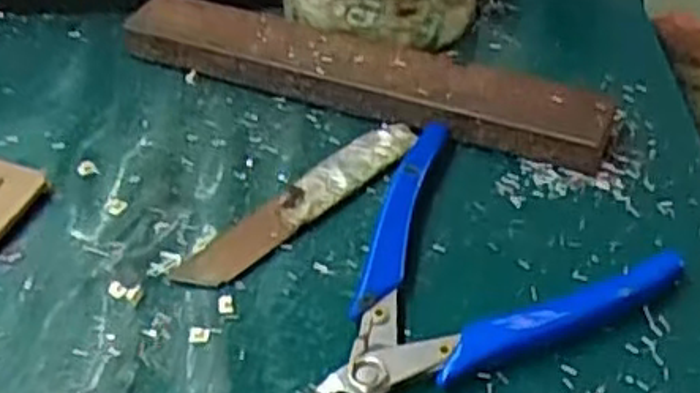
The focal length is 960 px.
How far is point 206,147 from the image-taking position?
36.5 centimetres

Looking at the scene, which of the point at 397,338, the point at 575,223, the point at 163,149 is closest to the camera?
the point at 397,338

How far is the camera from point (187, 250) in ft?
1.069

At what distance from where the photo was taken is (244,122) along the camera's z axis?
1.238 feet

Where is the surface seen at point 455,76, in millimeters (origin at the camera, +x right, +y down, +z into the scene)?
(40, -45, 362)

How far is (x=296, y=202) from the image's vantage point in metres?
0.336

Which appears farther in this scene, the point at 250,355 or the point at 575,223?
the point at 575,223

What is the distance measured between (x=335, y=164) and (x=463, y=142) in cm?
4.9

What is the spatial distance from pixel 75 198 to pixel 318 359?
0.116 meters

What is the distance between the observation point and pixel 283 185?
0.345 meters

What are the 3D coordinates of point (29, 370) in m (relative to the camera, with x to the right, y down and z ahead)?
(-0.095, 0.052, 0.293)

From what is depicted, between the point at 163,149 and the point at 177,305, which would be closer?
the point at 177,305

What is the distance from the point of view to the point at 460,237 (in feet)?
1.067

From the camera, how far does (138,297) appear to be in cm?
31.1

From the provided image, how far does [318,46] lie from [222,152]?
0.059 m

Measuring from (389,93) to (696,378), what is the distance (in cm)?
15.1

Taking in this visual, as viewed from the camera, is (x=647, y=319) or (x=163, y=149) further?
(x=163, y=149)

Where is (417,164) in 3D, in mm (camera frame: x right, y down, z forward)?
(24, -11, 338)

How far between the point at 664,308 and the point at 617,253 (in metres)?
0.027

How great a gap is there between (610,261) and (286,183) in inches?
4.60

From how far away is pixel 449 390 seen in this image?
27.6 cm

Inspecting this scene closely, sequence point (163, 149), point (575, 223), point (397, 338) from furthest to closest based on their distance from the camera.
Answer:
point (163, 149) > point (575, 223) > point (397, 338)

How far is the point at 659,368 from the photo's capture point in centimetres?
27.8
